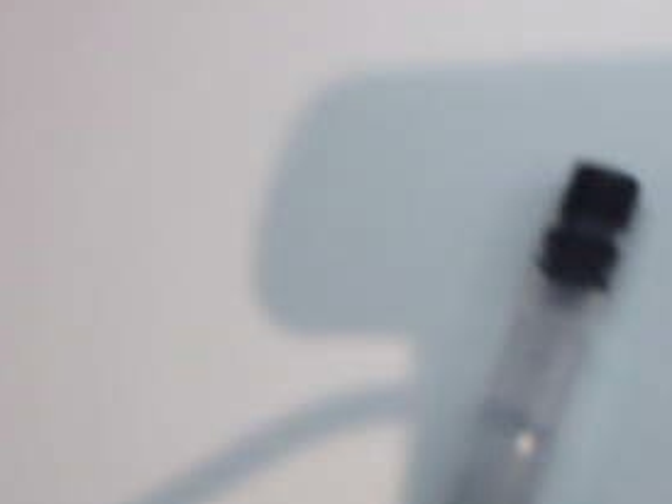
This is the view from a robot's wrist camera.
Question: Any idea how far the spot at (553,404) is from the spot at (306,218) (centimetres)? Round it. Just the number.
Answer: 3

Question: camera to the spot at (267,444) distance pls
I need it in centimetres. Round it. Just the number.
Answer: 12

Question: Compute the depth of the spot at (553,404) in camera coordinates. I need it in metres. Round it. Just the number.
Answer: 0.11

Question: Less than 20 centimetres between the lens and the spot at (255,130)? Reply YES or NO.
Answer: YES

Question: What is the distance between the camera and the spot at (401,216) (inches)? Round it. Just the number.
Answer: 5

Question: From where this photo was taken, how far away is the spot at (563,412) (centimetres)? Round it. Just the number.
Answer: 11

